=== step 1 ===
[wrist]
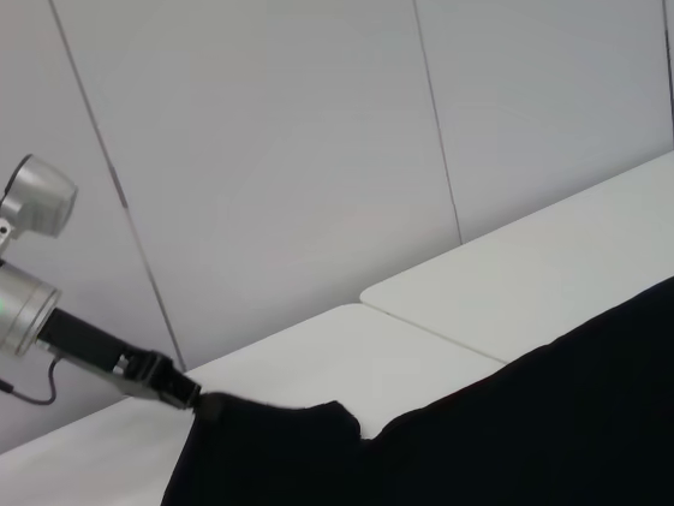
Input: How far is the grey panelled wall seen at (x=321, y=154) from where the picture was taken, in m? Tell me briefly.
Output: The grey panelled wall seen at (x=321, y=154) sits about 0.833 m away.
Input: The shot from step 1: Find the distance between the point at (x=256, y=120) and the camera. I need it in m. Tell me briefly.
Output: 0.791 m.
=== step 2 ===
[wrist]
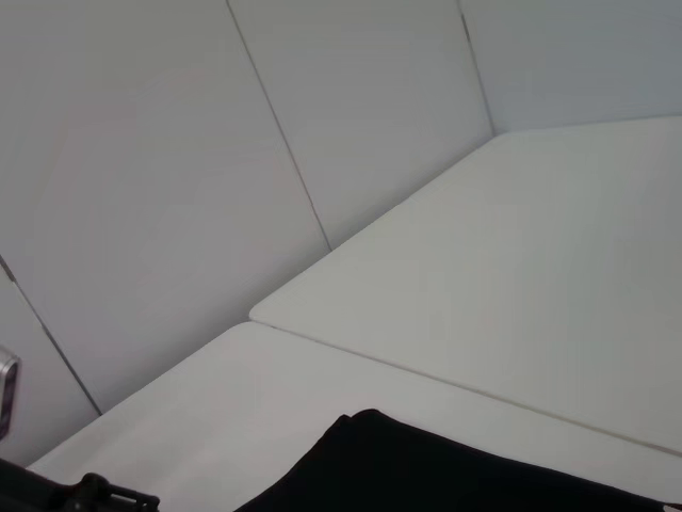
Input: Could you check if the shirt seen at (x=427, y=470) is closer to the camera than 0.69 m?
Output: yes
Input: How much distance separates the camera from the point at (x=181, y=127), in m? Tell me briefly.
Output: Depth: 0.808 m.
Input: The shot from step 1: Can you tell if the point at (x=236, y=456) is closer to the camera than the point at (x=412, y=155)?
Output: yes
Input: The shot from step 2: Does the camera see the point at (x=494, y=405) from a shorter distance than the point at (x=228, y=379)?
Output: yes
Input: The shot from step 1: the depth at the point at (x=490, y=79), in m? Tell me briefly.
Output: Looks like 0.913 m.
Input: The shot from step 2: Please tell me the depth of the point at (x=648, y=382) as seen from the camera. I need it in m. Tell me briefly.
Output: About 0.468 m.
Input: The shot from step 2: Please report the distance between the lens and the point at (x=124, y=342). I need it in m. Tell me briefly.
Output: Roughly 0.801 m.
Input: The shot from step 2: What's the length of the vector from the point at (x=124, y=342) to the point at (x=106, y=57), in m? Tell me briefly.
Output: Looks like 0.339 m.
